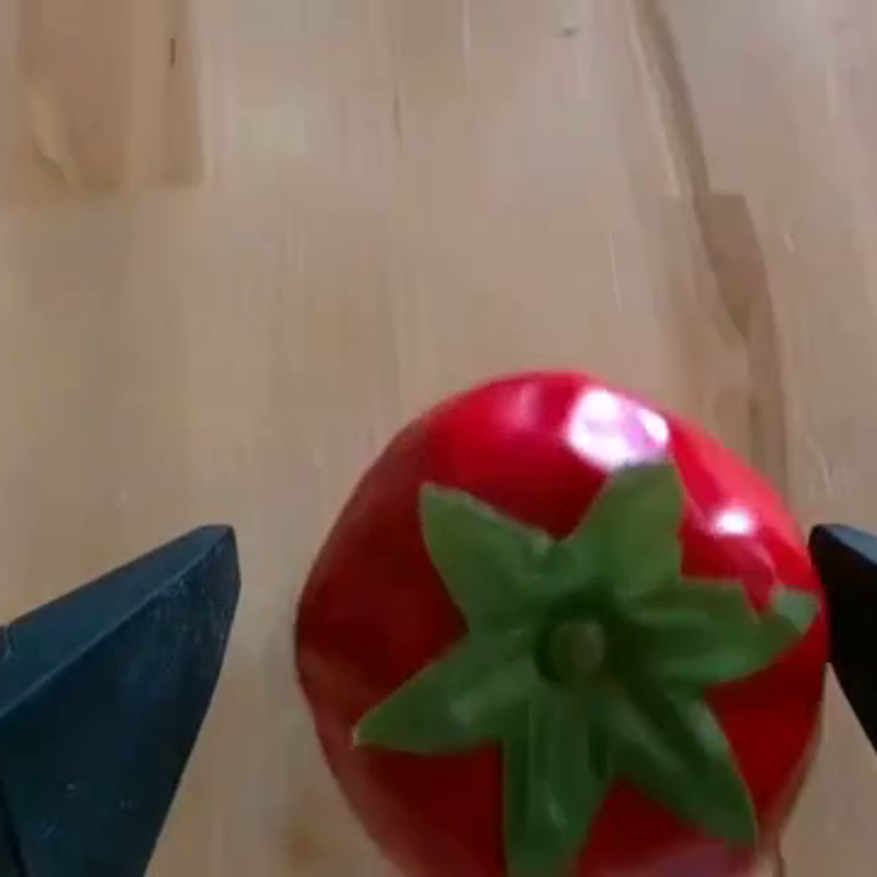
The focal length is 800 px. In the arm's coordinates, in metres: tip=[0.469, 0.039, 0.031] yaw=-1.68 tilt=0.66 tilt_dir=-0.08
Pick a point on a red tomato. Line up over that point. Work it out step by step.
Red tomato: at (559, 619)
Going straight down, the gripper lands at: (543, 576)
Error right in the picture ≈ 0.000 m
Error up in the picture ≈ -0.008 m
Picture right, in the arm's axes = (cos(yaw), sin(yaw)) = (cos(-1.68), sin(-1.68)) = (-0.109, -0.994)
Picture up, in the arm's axes = (-sin(yaw), cos(yaw)) = (0.994, -0.109)
Move = error right · picture right + error up · picture up = 0.000 · (-0.109, -0.994) + (-0.008) · (0.994, -0.109) = (-0.008, 0.001) m
Goal = tip + move = (0.469, 0.039) + (-0.008, 0.001) = (0.461, 0.040) m
Length of the move = √((-0.008)² + 0.001²) = 0.008 m
Lined up before moving (within 0.02 m)? 0.008 < 0.02, so yes
